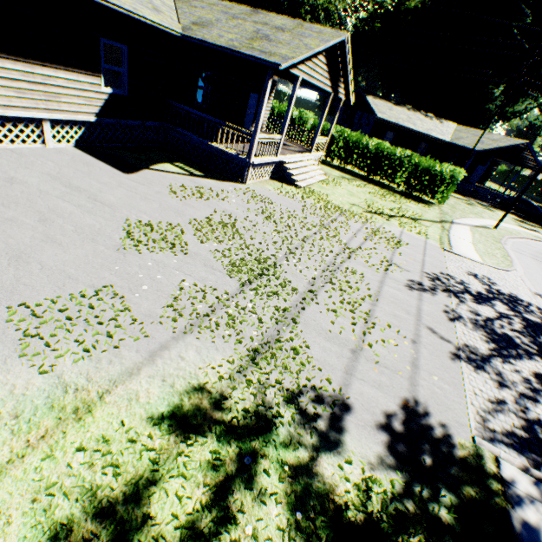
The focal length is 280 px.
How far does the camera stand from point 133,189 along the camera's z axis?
8.71 meters

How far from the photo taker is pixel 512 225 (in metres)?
22.9

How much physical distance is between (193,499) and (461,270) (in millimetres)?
11863

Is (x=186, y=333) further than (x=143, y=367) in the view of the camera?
Yes

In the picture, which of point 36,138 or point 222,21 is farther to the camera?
point 222,21

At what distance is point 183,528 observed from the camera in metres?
2.74

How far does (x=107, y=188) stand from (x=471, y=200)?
34.1 metres

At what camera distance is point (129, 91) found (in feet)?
36.0

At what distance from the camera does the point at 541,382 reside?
20.6ft

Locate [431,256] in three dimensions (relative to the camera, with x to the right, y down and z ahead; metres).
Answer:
(6.60, -0.61, 11.42)

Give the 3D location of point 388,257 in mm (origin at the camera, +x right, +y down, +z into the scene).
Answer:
(4270, -502, 10053)

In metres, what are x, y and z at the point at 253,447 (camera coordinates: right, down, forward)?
(-0.22, 2.25, 3.53)

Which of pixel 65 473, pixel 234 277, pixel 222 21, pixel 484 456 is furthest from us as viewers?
pixel 222 21

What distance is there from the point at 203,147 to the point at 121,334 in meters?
10.6

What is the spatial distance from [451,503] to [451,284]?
7596mm

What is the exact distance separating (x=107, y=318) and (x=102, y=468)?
87.6 inches

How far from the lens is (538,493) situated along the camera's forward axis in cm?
401

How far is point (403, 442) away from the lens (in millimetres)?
4175

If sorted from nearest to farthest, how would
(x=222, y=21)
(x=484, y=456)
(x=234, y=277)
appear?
(x=484, y=456) → (x=234, y=277) → (x=222, y=21)

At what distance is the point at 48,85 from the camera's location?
871 cm

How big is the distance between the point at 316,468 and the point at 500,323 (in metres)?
7.68

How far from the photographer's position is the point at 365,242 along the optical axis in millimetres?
10606

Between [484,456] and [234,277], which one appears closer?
[484,456]
